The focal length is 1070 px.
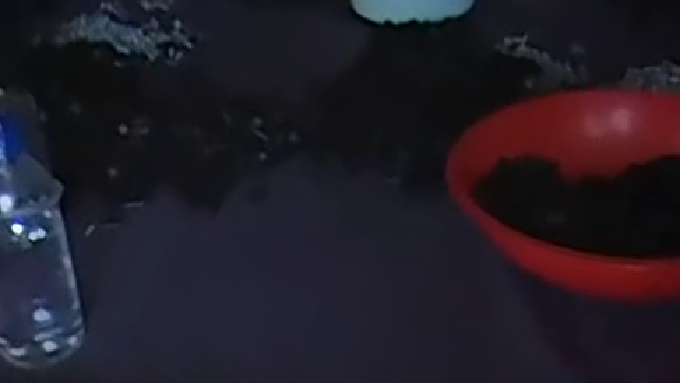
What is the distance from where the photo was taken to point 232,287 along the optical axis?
0.95 m

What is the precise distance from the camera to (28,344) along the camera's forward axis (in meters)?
0.76

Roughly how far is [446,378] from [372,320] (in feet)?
0.27

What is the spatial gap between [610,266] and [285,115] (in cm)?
40.8

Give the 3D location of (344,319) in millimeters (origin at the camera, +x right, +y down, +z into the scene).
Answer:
(4, 111, 932)

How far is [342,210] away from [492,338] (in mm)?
164

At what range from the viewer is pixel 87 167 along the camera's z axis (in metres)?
0.93

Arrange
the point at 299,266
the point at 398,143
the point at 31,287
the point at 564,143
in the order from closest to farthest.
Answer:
the point at 31,287, the point at 564,143, the point at 299,266, the point at 398,143

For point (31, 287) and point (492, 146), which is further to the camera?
point (492, 146)

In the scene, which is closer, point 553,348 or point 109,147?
point 553,348

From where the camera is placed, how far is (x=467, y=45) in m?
1.07

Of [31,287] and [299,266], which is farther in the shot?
[299,266]

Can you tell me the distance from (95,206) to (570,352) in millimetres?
410

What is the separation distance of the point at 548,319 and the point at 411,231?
0.423 ft

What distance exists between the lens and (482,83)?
3.353 feet

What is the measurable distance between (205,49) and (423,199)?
1.442 ft

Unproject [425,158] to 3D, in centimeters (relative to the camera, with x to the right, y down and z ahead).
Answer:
(8.2, -3.2, 103.2)

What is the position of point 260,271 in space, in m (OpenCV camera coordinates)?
(-0.069, 0.070, 0.930)

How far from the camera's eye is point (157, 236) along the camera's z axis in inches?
36.76

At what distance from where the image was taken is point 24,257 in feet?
2.40

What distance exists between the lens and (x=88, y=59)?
114.8 cm

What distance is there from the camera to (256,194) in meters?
0.89

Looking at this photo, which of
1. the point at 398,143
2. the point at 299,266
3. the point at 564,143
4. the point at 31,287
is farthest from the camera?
the point at 398,143
